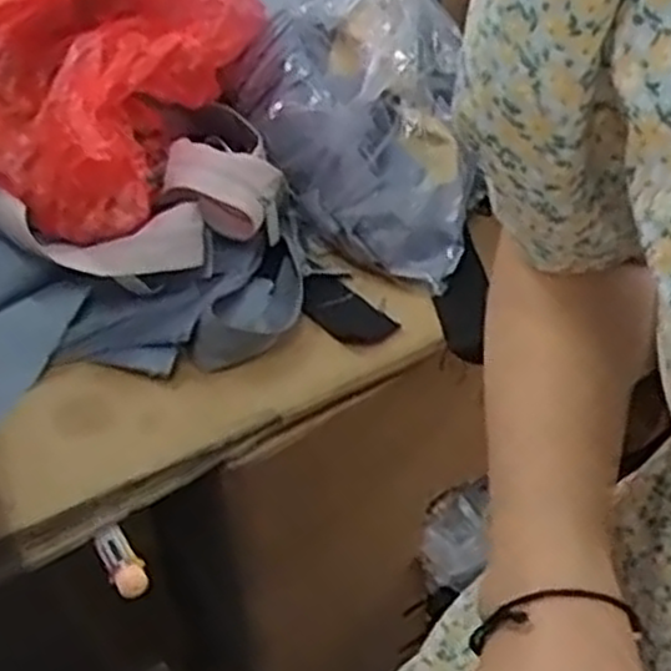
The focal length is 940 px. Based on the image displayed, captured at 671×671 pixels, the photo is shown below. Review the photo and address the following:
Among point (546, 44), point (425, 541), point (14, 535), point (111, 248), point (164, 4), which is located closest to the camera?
point (546, 44)

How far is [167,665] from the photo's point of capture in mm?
853

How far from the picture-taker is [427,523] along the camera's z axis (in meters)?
0.739

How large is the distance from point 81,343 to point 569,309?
329 mm

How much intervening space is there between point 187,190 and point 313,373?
0.138m

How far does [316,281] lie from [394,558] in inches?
9.63

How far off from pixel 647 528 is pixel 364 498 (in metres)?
0.298

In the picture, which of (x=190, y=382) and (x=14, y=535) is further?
(x=190, y=382)

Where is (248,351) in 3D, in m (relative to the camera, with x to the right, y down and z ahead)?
(-0.053, 0.009, 0.577)

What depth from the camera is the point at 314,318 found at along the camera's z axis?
1.957 ft

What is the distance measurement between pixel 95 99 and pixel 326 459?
0.263m

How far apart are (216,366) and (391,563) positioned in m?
0.255

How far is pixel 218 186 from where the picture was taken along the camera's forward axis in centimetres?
58.8

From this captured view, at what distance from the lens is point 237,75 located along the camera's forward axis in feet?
2.161

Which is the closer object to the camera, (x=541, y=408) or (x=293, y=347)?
(x=541, y=408)

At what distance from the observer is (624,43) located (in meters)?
0.265

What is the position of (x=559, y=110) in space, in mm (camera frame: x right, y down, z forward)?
(69, -69, 287)

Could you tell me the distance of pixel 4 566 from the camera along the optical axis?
0.496 m

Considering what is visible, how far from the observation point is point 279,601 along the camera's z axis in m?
0.676

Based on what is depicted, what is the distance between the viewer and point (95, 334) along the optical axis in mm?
588

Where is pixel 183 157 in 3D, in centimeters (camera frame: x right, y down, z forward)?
(-9.7, -11.3, 59.5)

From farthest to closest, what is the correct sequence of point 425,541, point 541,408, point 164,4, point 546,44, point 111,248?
point 425,541, point 164,4, point 111,248, point 541,408, point 546,44

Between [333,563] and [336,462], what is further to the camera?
[333,563]
